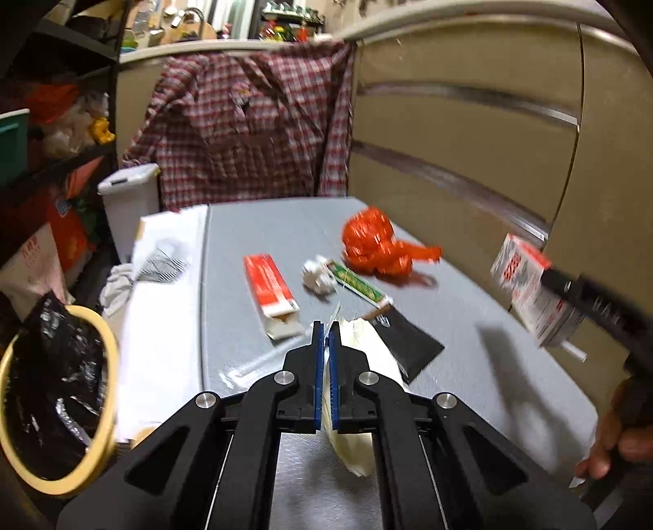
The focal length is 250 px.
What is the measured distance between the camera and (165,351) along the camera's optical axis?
0.607ft

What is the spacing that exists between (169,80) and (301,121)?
21.77 inches

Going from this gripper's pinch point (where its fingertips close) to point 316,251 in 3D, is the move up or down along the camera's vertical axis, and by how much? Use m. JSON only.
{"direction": "up", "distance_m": 0.055}

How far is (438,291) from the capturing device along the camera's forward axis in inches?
12.82

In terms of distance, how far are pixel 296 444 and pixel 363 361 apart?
0.374 feet

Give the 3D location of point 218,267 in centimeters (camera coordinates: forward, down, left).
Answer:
(30.9, 0.3, 14.3)

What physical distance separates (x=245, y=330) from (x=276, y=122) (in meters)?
0.71

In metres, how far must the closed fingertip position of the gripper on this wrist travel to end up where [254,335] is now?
0.12

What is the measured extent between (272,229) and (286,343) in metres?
0.24

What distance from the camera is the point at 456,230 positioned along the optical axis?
39.7cm

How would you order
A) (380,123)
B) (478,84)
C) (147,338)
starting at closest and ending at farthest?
(147,338) → (478,84) → (380,123)

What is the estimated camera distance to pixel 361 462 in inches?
3.63

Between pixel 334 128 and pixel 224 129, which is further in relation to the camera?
pixel 224 129

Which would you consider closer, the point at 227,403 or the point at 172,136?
the point at 227,403

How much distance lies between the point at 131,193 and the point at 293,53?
0.69 metres

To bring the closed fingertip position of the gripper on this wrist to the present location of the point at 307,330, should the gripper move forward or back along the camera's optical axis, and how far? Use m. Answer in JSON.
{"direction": "forward", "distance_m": 0.113}

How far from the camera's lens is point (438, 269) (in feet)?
1.24

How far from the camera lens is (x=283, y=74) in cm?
60.7

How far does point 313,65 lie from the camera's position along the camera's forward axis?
59.4cm

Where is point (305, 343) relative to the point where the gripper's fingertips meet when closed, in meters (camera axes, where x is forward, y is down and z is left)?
(0.098, 0.039, 0.020)

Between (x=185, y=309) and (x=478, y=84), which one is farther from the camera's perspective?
(x=478, y=84)

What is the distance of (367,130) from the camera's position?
1.925 feet

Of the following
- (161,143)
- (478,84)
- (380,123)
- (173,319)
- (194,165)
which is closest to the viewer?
(173,319)

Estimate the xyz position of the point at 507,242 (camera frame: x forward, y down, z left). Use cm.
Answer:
(21.0, -2.4, -18.6)

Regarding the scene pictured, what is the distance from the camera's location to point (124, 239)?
654 mm

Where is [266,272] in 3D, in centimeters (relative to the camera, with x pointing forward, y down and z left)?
(27.5, 0.8, 6.8)

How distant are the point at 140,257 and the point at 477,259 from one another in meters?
0.53
